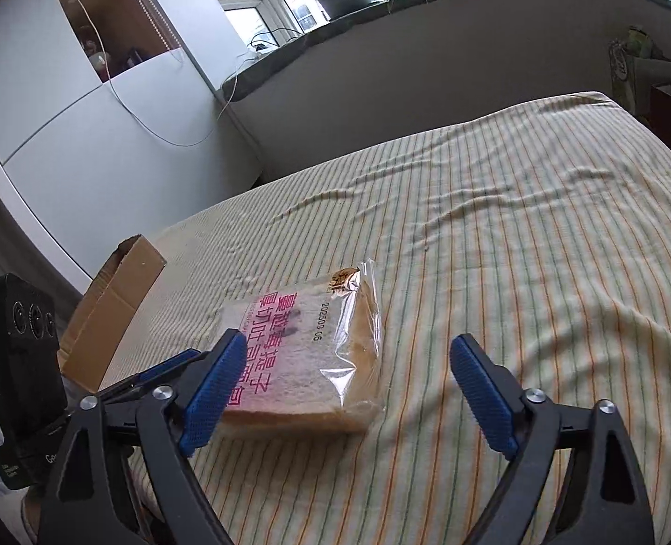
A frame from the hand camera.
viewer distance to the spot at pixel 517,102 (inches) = 19
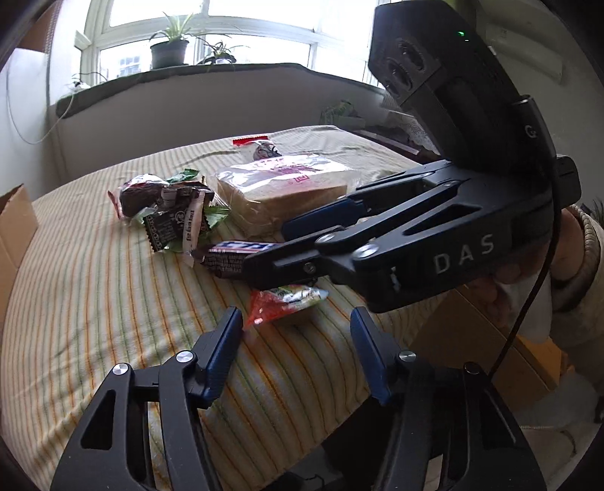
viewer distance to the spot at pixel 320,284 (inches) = 6
